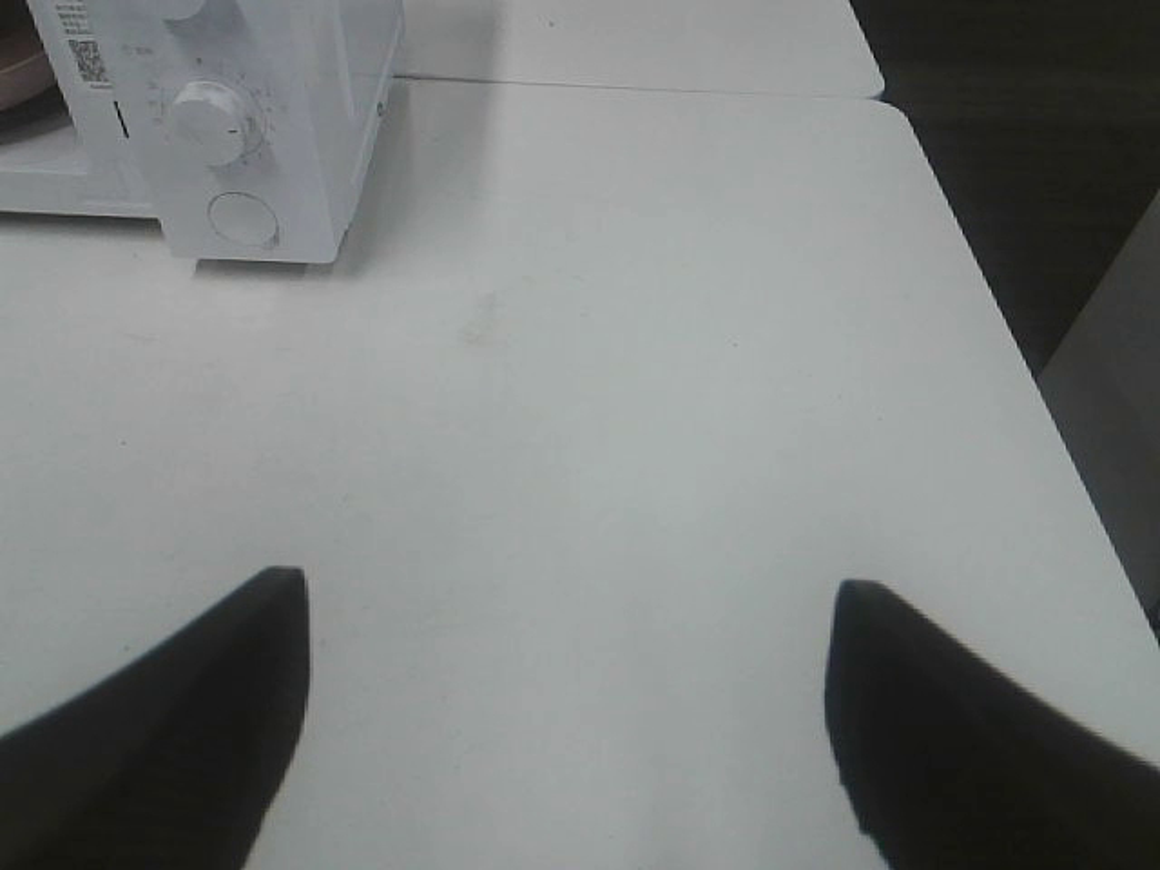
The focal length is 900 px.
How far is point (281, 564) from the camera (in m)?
0.404
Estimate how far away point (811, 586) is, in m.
0.409
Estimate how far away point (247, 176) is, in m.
0.478
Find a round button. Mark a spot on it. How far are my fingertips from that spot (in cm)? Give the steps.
Where the fingertips would meet: at (581, 636), depth ≈ 12.0 cm
Round button: at (243, 218), depth ≈ 49.7 cm
Forward = object depth - fingertip depth = 49.7 - 12.0 = 37.7 cm
Right of the fingertips ≈ -18.4 cm
Down from the fingertips ≈ -13.1 cm
Distance = √(forward² + right² + down²) = √(37.7² + (-18.4)² + (-13.1)²) = 43.9 cm
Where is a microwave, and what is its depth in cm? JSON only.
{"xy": [220, 118], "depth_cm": 43.6}
